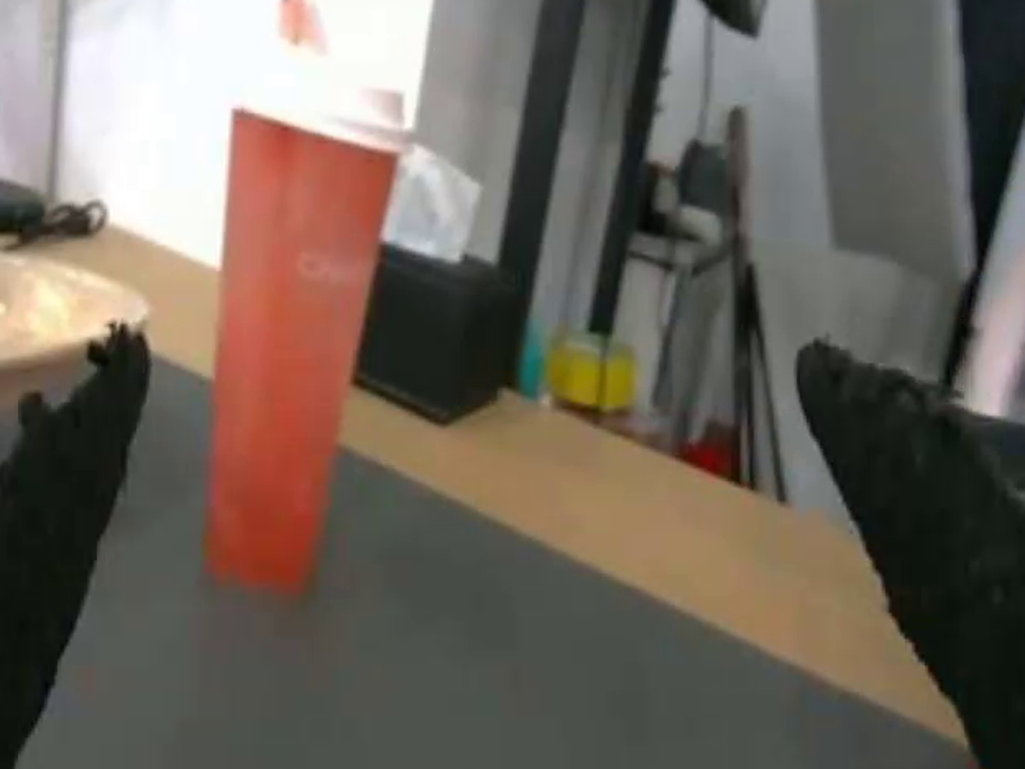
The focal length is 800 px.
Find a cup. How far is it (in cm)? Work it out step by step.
Pixel: (316, 147)
Edges: (220, 306), (360, 336)
Size in the image = √((360 − 220)² + (336 − 306)²) = 143 px
Real size ≈ 6.6 cm
Distance from the camera = focal length × real size ÷ size in the image = 800 × 6.6 ÷ 143 = 36.9 cm
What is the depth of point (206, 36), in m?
0.949
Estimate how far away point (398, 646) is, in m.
0.426
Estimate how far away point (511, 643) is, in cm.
44.9
